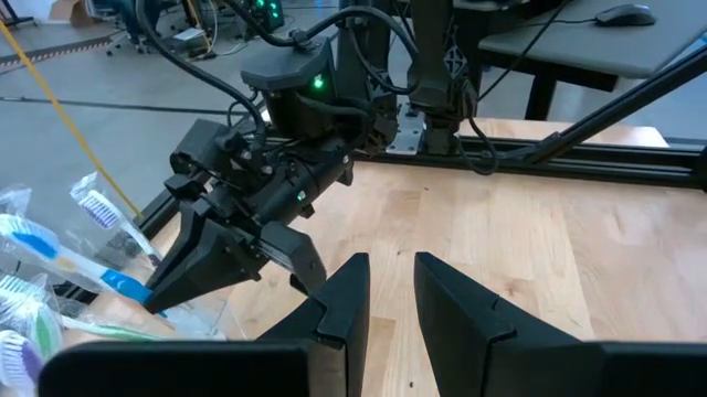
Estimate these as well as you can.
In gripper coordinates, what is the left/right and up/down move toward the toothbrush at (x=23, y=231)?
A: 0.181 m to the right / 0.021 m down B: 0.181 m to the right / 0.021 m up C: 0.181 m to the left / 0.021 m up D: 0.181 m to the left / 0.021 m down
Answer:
D
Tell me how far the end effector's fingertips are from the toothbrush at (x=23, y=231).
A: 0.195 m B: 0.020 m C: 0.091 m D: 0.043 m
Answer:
A
